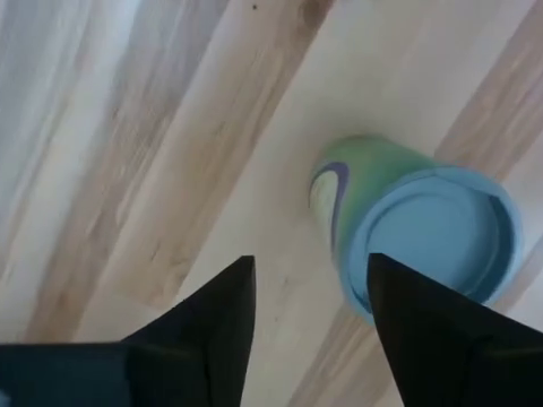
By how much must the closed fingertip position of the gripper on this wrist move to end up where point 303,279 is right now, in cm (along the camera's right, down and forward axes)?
(0.8, 2.6, 11.0)

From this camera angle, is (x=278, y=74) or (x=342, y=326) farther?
(x=342, y=326)

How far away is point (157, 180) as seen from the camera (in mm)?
197

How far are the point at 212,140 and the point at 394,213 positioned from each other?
0.344 feet

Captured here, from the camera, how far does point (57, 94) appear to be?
18.1cm

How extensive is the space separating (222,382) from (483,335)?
46mm

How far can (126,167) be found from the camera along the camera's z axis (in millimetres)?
194

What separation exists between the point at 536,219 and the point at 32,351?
25.6 cm

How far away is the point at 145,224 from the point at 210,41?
102 mm

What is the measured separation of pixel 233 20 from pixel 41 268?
0.17m

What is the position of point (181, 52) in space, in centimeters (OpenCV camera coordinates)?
(-4.3, -7.3, 17.8)

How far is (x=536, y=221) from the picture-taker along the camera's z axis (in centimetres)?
21.5

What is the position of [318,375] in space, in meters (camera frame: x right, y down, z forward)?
(0.031, 0.115, 0.242)

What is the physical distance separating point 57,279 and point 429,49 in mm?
239

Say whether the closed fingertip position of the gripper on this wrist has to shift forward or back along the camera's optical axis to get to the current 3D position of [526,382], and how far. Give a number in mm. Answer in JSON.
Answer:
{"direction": "back", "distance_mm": 63}

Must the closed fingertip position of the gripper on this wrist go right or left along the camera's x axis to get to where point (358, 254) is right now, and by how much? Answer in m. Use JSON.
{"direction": "right", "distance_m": 0.018}

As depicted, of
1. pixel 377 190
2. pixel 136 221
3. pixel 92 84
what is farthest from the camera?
pixel 136 221

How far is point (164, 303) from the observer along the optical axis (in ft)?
0.72

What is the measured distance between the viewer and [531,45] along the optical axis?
0.606 ft

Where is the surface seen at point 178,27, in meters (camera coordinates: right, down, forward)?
(-0.044, -0.084, 0.175)

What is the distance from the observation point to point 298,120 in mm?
190

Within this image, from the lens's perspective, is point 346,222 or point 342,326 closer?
point 346,222

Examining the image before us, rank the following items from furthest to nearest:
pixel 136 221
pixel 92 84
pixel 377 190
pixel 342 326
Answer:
pixel 342 326, pixel 136 221, pixel 92 84, pixel 377 190

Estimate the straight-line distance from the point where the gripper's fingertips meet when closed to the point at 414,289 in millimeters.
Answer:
36

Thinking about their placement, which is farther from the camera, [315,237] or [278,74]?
[315,237]

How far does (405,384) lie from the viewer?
8.1 cm

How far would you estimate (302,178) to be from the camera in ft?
0.66
